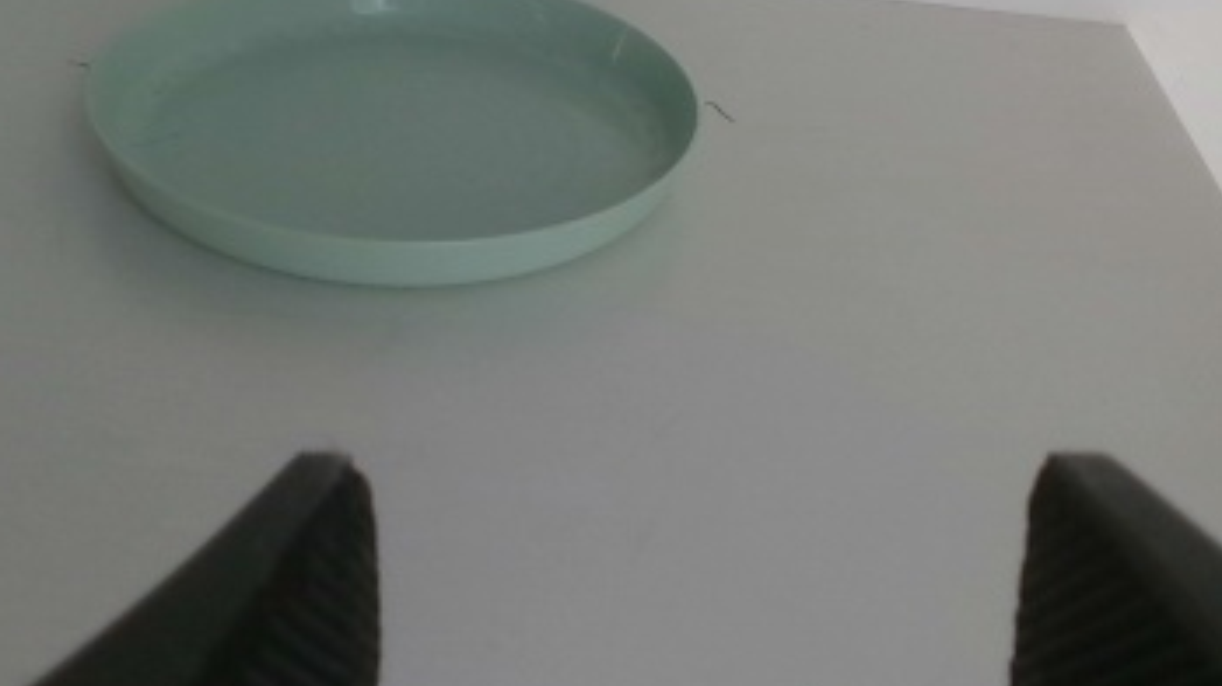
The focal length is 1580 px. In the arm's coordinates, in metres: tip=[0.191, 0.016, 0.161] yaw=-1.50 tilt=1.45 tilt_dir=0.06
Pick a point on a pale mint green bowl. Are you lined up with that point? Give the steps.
Pale mint green bowl: at (383, 124)
Where the gripper would land if it went straight down: below the image
Gap right in the image ~ -0.071 m
Gap up in the image ~ 0.354 m
Image right, in the arm's axes = (cos(yaw), sin(yaw)) = (cos(-1.50), sin(-1.50)) = (0.071, -0.997)
Image up, in the arm's axes = (-sin(yaw), cos(yaw)) = (0.997, 0.071)
Move = gap right * image right + gap up * image up = -0.071 * (0.071, -0.997) + 0.354 * (0.997, 0.071) = (0.348, 0.096) m
Goal = tip + move = (0.191, 0.016) + (0.348, 0.096) = (0.539, 0.112) m
Distance to move = sqrt(0.348**2 + 0.096**2) = 0.361 m
Lined up (within 0.02 m)? 0.361 >= 0.02, so no
